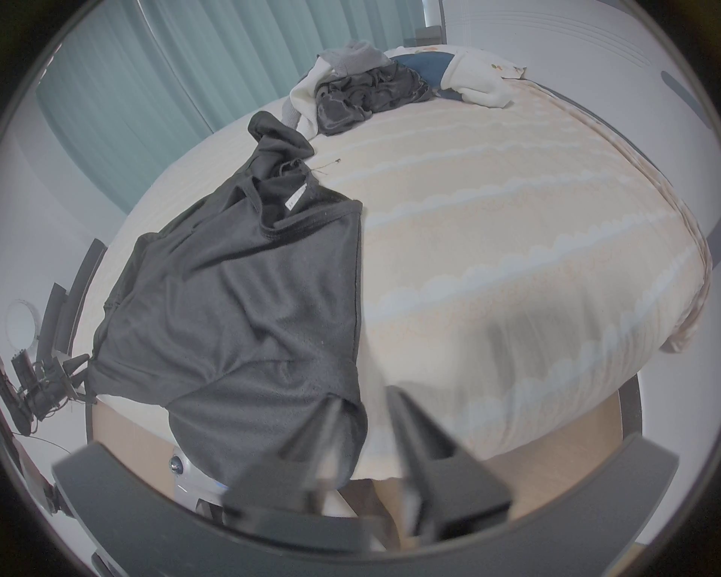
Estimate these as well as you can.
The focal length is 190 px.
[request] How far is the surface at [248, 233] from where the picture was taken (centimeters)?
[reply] 16.3cm.
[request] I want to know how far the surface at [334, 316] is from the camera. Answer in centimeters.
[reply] 12.3cm.
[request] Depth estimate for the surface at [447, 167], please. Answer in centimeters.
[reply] 17.2cm.
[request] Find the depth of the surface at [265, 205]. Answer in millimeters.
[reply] 172mm.
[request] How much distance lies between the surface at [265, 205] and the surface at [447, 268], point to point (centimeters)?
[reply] 17.4cm.
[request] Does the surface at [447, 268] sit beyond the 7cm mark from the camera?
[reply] Yes.
